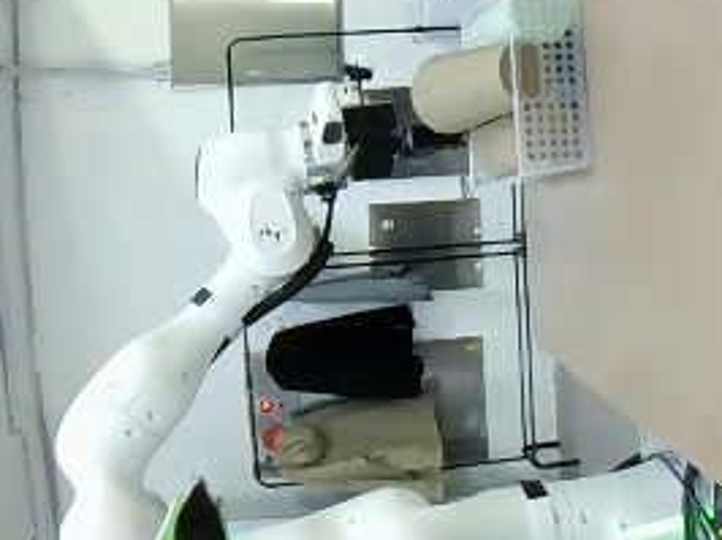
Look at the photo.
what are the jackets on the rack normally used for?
they're worn over other clothes to keep warm.

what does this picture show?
a sideways view of a white robot arm reaching its black gripper toward tan cylinders in a white plastic basket at the edge of a table.

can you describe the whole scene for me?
the picture is turned on its side and shows a white robot arm with a black gripper next to a white perforated basket holding tan cylinder-shaped things. a pale tabletop fills one side, and part of another white arm shows along the edge. behind them are a black rack, some hanging clothes and grey metal boxes or panels against a white wall.

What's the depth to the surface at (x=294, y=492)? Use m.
4.41 m

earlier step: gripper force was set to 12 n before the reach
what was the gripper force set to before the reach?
it was set to 12 n.

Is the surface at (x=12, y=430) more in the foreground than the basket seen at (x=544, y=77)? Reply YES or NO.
NO

